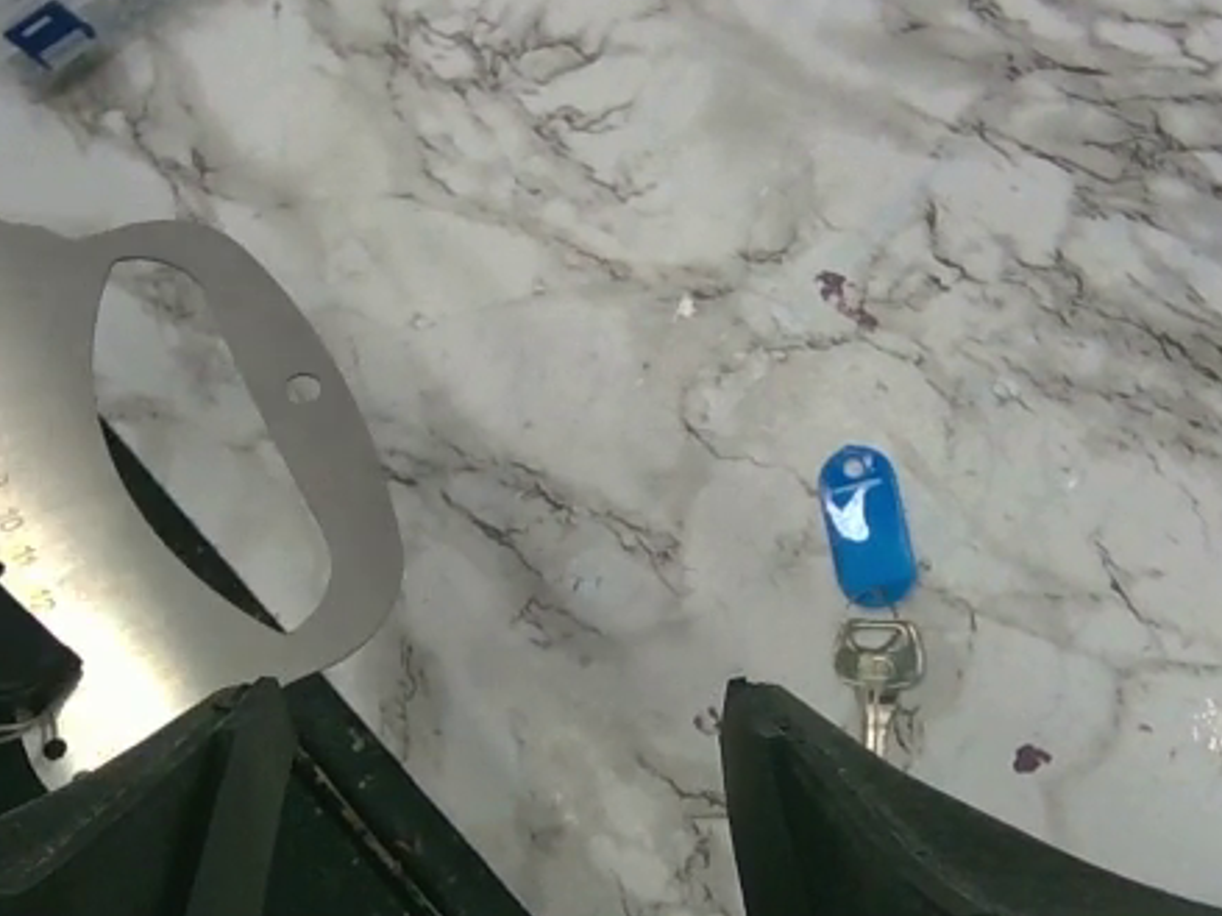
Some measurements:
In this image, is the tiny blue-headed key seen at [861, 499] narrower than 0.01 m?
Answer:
No
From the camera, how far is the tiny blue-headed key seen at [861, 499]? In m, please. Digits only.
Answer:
0.322
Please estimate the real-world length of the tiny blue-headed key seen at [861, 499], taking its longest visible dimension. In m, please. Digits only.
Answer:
0.049
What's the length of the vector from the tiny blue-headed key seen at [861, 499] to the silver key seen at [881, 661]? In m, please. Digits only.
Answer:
0.048
